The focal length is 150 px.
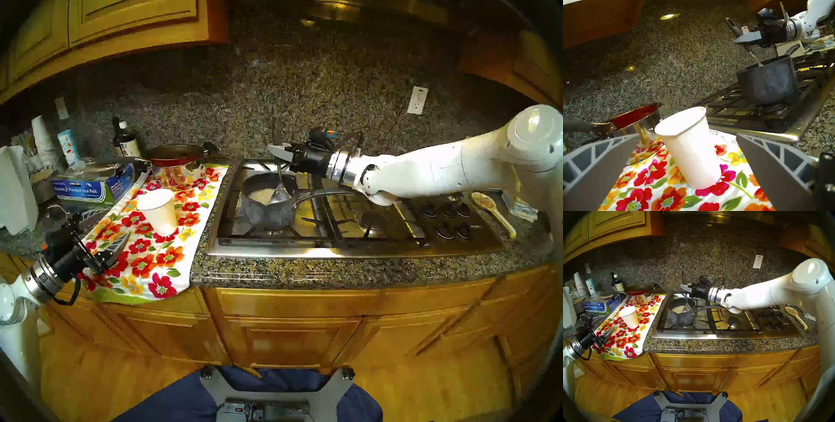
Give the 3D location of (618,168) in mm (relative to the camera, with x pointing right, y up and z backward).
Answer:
(-49, -40, -86)

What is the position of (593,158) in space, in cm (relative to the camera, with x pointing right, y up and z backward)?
(-5.6, -2.9, -7.1)

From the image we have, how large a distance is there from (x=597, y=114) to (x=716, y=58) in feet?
2.259

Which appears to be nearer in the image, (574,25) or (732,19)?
(574,25)

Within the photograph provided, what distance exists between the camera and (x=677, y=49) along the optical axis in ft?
2.421

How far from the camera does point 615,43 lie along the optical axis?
1.904ft

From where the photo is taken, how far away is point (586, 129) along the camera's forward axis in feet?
0.910

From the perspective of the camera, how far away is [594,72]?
54.2 centimetres

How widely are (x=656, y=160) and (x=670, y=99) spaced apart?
40.3 centimetres

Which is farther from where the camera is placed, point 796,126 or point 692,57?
point 692,57

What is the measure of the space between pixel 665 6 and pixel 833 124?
2.713ft

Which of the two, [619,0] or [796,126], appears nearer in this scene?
[796,126]

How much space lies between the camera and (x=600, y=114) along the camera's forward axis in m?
0.555

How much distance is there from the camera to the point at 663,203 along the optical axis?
0.699 feet

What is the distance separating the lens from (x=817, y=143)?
0.218 m

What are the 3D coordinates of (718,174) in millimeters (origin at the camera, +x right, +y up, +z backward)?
(32, -108, -233)

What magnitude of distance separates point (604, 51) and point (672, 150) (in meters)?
0.587

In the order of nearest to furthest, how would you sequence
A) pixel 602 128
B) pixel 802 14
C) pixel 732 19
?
pixel 602 128 → pixel 802 14 → pixel 732 19

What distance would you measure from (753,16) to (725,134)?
3.604 feet

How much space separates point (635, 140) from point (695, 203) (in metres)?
0.151

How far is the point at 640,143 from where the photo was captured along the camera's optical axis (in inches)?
14.74

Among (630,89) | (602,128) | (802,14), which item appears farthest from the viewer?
(630,89)

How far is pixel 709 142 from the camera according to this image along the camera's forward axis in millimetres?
217
